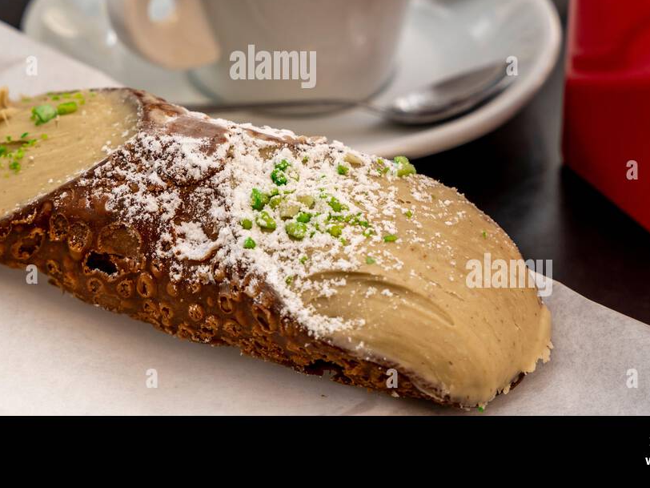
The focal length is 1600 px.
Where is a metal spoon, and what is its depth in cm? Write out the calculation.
Location: (396, 109)
Edge pixels: (183, 106), (508, 81)
Size in pixels = sqrt((508 - 183)**2 + (106 - 81)**2) = 326 px
Actual size ~ 8.5 cm
Depth = focal length * actual size / size in pixels = 1600 * 8.5 / 326 = 41.7 cm
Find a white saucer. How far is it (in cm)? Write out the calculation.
Location: (422, 46)
Edge pixels: (22, 26), (555, 58)
Size in pixels = sqrt((555 - 22)**2 + (58 - 26)**2) = 534 px
Actual size ~ 15.2 cm
Depth = focal length * actual size / size in pixels = 1600 * 15.2 / 534 = 45.5 cm
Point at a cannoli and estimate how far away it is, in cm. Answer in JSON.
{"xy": [228, 235], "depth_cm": 32.3}
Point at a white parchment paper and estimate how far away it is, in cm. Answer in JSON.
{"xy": [58, 337], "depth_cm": 33.7}
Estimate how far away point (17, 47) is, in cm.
40.8
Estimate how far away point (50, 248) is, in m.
0.338
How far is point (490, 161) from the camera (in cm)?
40.5
